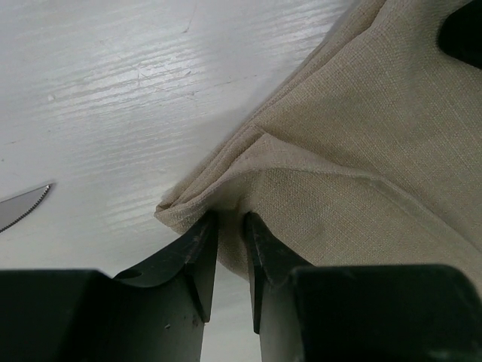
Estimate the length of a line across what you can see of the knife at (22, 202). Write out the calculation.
True size ≈ 1.0 cm
Endpoints: (18, 195), (29, 213)
Apparent size = √((29 - 18)² + (213 - 195)²) = 21 px
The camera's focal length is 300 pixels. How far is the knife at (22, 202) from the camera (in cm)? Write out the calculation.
Depth = focal length · true size / apparent size = 300 · 1.0 / 21 = 14.3 cm
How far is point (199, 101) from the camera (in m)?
0.135
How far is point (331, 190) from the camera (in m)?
0.147
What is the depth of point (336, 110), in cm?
13.1
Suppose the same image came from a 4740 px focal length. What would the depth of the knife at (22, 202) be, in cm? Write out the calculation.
Depth = focal length · true size / apparent size = 4740 · 1.0 / 21 = 225.7 cm
